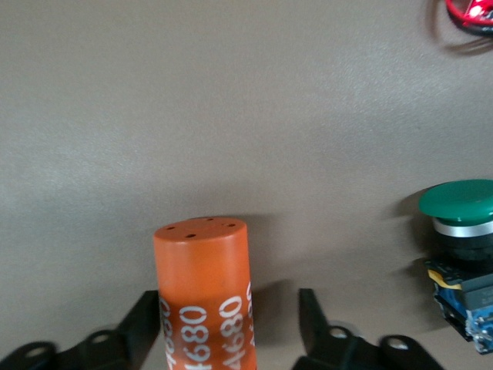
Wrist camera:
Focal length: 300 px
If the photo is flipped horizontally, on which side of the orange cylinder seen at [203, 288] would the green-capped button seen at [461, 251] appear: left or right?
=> left
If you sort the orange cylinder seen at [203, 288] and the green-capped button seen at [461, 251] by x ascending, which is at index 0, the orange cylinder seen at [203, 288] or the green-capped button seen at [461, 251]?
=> the orange cylinder
